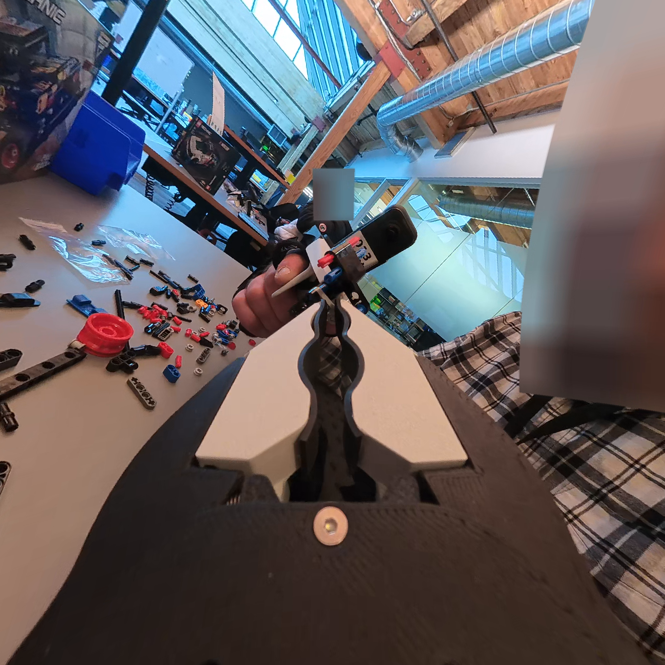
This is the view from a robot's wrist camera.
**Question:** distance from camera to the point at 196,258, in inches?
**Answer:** 20.0 in

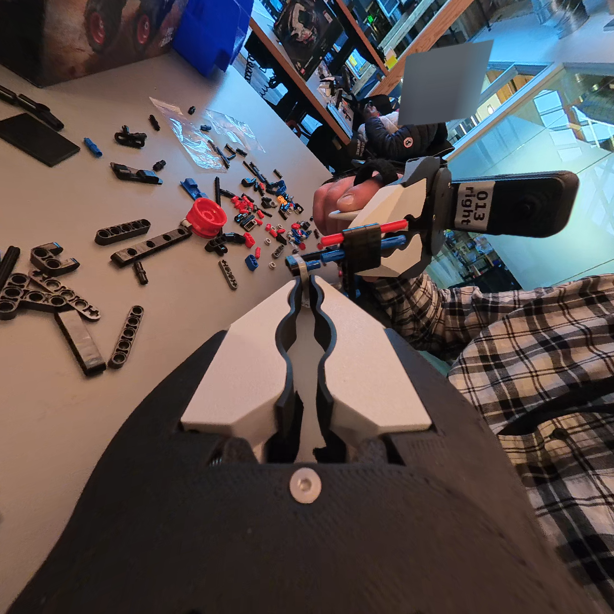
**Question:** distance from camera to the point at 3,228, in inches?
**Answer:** 5.5 in

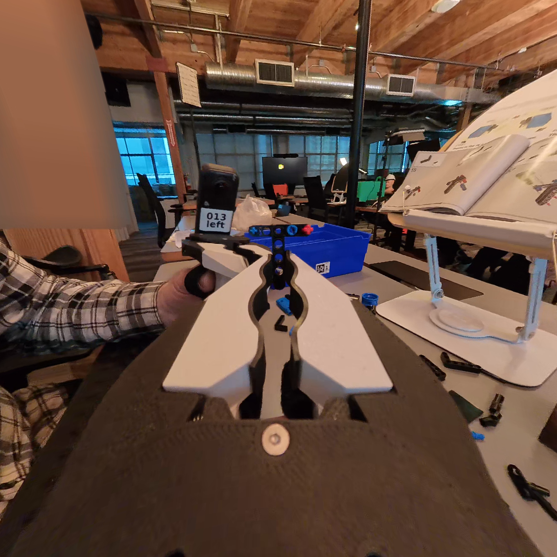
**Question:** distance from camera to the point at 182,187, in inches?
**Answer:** 181.4 in

